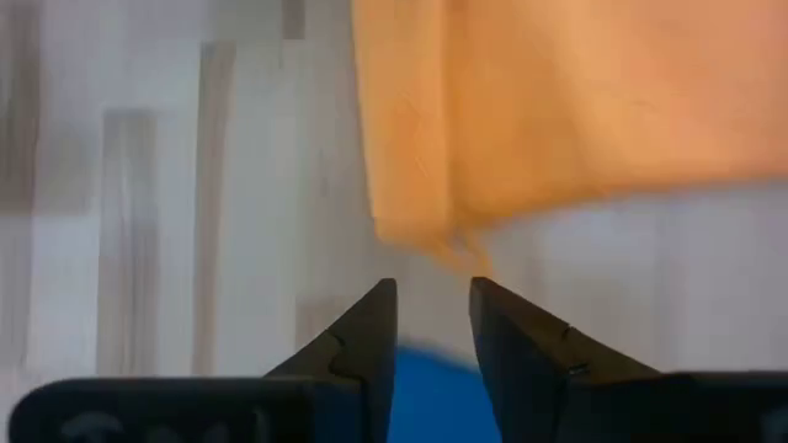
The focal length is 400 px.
What's the depth of the orange towel at (669, 85) in this frame?
Options: 22.1 centimeters | 7.0 centimeters | 3.9 centimeters | 12.4 centimeters
12.4 centimeters
The orange towel at (669, 85), left or right of the fingertips, and how much?
Options: 7.6 centimeters to the right | 7.6 centimeters to the left
7.6 centimeters to the right
Seen from my wrist camera, is the orange towel at (669, 85) above or below my line, and how far?
Options: 5.3 centimeters up | 5.3 centimeters down
5.3 centimeters up
